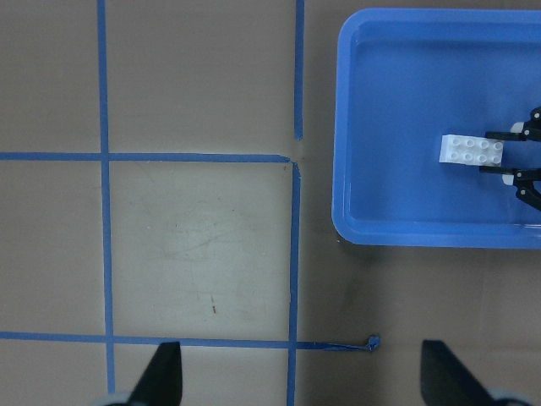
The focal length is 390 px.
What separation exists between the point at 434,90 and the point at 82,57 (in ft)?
1.41

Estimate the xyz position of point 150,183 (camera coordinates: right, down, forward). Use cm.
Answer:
(-15.3, -2.6, 49.3)

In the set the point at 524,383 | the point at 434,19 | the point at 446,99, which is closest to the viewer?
the point at 434,19

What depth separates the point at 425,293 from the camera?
1.619ft

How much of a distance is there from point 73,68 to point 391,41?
1.270ft

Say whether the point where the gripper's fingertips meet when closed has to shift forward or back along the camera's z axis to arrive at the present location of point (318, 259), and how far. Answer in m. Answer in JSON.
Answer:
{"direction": "forward", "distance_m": 0.334}

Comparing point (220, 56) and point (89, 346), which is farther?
point (89, 346)

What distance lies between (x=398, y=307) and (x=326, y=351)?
0.11m

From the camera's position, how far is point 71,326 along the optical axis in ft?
1.70

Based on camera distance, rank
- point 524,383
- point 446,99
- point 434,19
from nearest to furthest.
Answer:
point 434,19 < point 446,99 < point 524,383

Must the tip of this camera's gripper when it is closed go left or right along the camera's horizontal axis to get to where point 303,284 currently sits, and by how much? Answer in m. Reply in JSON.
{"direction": "right", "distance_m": 0.027}

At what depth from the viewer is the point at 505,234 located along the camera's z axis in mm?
455

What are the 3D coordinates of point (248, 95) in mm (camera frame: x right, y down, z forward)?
(-29, -133, 477)

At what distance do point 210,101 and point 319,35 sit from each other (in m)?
0.15

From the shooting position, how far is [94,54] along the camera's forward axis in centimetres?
47.9

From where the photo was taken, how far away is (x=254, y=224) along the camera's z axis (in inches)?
19.42

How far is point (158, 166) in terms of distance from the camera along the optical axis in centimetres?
49.0

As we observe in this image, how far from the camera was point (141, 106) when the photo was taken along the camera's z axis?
48.4 cm

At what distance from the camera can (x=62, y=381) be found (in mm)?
526

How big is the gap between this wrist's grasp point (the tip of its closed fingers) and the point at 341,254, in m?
0.34

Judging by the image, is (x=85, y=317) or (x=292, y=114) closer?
(x=292, y=114)

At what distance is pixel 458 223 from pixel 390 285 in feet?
0.37

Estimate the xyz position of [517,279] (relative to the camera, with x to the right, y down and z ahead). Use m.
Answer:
(0.305, 0.093, 0.486)

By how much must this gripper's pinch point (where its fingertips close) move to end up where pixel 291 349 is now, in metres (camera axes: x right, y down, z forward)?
(0.012, 0.131, 0.348)

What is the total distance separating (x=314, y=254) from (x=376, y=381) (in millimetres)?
187

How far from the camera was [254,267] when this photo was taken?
1.637 feet

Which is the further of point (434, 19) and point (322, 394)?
point (322, 394)
